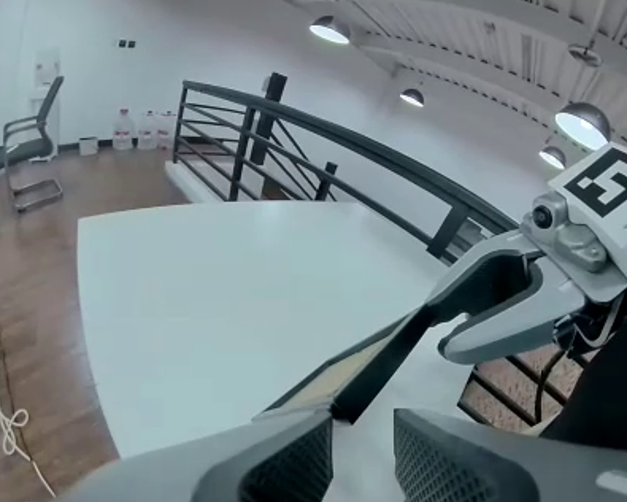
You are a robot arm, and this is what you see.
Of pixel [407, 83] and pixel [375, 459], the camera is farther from pixel [407, 83].
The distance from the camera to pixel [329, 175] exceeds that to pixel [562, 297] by 966 mm.
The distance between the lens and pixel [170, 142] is 2894 mm.
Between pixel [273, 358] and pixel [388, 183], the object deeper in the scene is pixel [388, 183].
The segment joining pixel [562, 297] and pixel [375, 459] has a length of 218 mm.
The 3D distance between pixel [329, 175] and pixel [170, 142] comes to 2844 mm.
